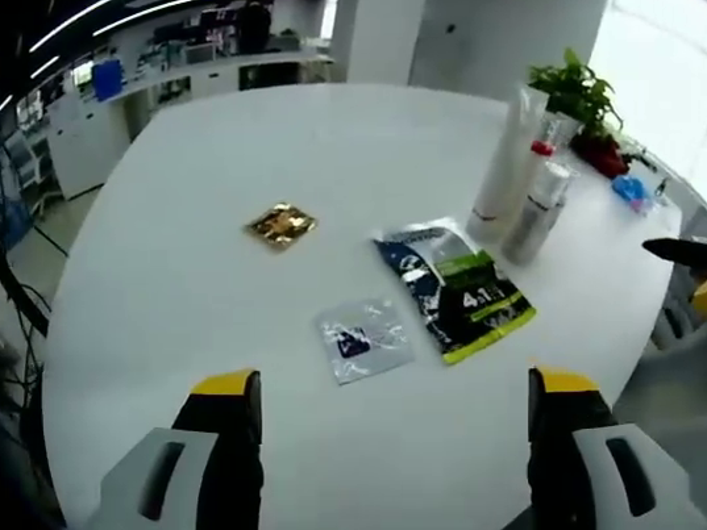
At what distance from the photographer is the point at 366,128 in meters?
0.54

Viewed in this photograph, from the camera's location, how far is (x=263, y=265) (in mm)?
261

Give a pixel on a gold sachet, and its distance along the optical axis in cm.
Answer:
[282, 224], 30.3 cm

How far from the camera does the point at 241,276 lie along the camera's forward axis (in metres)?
0.25

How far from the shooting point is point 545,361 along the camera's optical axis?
0.656 ft

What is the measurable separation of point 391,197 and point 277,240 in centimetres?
16.1

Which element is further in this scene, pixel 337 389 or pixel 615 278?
pixel 615 278

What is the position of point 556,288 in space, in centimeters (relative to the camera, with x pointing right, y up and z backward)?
(23.5, -3.0, -26.2)

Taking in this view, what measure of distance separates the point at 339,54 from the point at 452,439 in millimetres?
2998

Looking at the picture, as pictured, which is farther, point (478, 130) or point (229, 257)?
point (478, 130)

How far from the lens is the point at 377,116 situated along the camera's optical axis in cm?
61.6

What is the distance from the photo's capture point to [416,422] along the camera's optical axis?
17.0 cm

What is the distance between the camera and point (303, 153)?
43.2cm

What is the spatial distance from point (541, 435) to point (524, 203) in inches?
9.79

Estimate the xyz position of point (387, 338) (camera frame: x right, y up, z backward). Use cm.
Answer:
(2.7, -5.9, -21.6)

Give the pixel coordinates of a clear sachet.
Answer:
[364, 337]

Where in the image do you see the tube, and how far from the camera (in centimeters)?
[507,174], 24.2 centimeters

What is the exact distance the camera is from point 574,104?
22.24 inches

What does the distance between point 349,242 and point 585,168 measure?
85.9cm

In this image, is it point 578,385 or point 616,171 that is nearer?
point 578,385
